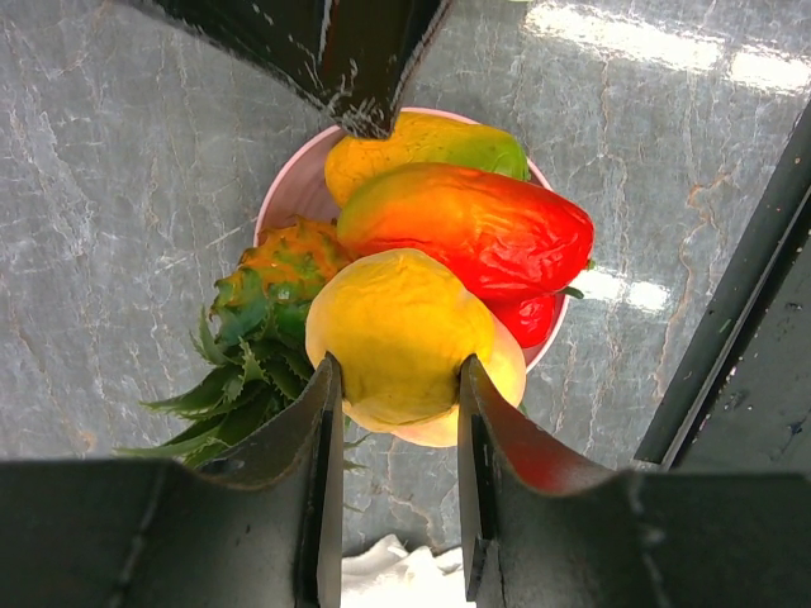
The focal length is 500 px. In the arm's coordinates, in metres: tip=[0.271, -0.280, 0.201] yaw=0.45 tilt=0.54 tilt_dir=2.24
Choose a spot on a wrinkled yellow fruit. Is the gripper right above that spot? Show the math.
Wrinkled yellow fruit: pixel (401, 323)
Spot straight below the gripper: (407, 368)
Offset right in the image ~ -0.001 m
Offset up in the image ~ 0.016 m
Image right, in the arm's axes = (cos(yaw), sin(yaw)) = (cos(0.45), sin(0.45)) = (0.900, 0.435)
Image up, in the arm's axes = (-sin(yaw), cos(yaw)) = (-0.435, 0.900)
Move = offset right * image right + offset up * image up = -0.001 * (0.900, 0.435) + 0.016 * (-0.435, 0.900) = (-0.008, 0.014) m
Goal = tip + move = (0.271, -0.280) + (-0.008, 0.014) = (0.263, -0.266) m
Distance to move = sqrt((-0.008)**2 + 0.014**2) = 0.016 m
Lined up (within 0.02 m)? 0.016 < 0.02, so yes
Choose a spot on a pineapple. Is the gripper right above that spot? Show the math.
Pineapple: pixel (260, 285)
Spot straight below the gripper: (407, 368)
Offset right in the image ~ -0.082 m
Offset up in the image ~ -0.002 m
Image right, in the arm's axes = (cos(yaw), sin(yaw)) = (cos(0.45), sin(0.45)) = (0.900, 0.435)
Image up, in the arm's axes = (-sin(yaw), cos(yaw)) = (-0.435, 0.900)
Move = offset right * image right + offset up * image up = -0.082 * (0.900, 0.435) + (-0.002) * (-0.435, 0.900) = (-0.073, -0.037) m
Goal = tip + move = (0.271, -0.280) + (-0.073, -0.037) = (0.198, -0.317) m
Distance to move = sqrt((-0.073)**2 + (-0.037)**2) = 0.082 m
Lined up (within 0.02 m)? 0.082 >= 0.02, so no
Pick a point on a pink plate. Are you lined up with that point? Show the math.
Pink plate: pixel (297, 193)
Spot straight below the gripper: (407, 368)
Offset right in the image ~ -0.093 m
Offset up in the image ~ 0.029 m
Image right, in the arm's axes = (cos(yaw), sin(yaw)) = (cos(0.45), sin(0.45)) = (0.900, 0.435)
Image up, in the arm's axes = (-sin(yaw), cos(yaw)) = (-0.435, 0.900)
Move = offset right * image right + offset up * image up = -0.093 * (0.900, 0.435) + 0.029 * (-0.435, 0.900) = (-0.096, -0.014) m
Goal = tip + move = (0.271, -0.280) + (-0.096, -0.014) = (0.175, -0.294) m
Distance to move = sqrt((-0.096)**2 + (-0.014)**2) = 0.097 m
Lined up (within 0.02 m)? 0.097 >= 0.02, so no
